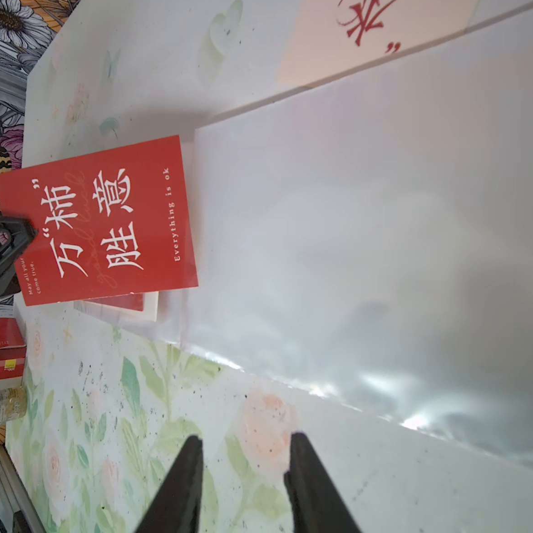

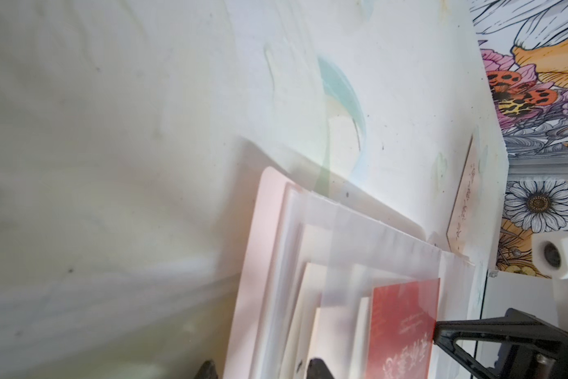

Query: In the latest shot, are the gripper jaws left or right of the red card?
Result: left
